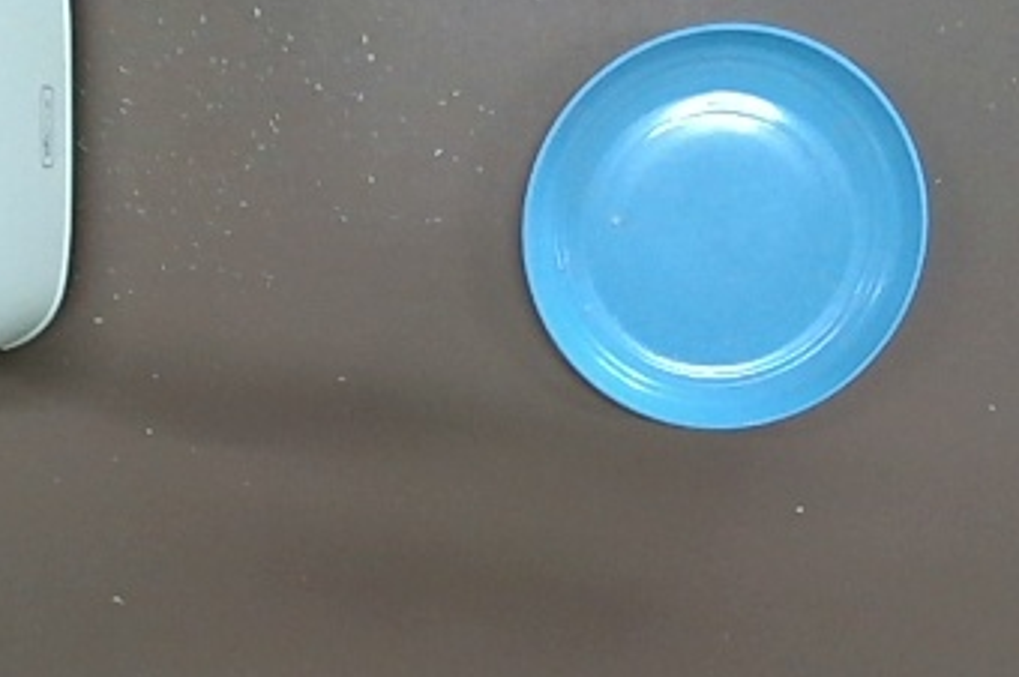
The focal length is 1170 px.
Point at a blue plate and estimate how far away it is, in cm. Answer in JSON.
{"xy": [726, 217], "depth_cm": 58.2}
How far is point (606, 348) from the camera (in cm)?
59.5
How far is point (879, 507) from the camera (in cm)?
62.9
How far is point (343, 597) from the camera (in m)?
0.648
